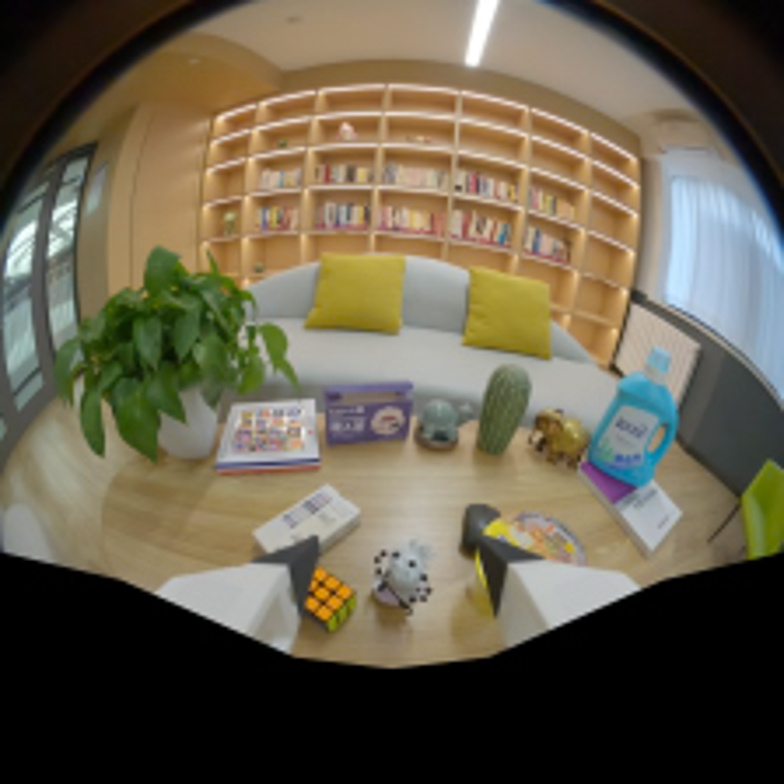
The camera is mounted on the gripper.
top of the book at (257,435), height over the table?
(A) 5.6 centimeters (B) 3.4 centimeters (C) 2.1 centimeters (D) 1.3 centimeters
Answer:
(B) 3.4 centimeters
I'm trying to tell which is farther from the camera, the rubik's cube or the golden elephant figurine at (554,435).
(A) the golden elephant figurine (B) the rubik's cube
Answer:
(A) the golden elephant figurine
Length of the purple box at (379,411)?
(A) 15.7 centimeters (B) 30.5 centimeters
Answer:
(A) 15.7 centimeters
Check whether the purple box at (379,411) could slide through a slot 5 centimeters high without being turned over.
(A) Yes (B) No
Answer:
(B) No
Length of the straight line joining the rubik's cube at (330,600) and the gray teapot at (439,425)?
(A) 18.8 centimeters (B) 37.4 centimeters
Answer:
(B) 37.4 centimeters
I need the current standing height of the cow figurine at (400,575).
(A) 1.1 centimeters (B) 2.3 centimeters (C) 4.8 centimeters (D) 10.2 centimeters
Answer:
(D) 10.2 centimeters
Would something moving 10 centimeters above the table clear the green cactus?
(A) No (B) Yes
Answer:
(A) No
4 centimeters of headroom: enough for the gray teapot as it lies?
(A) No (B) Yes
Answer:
(A) No
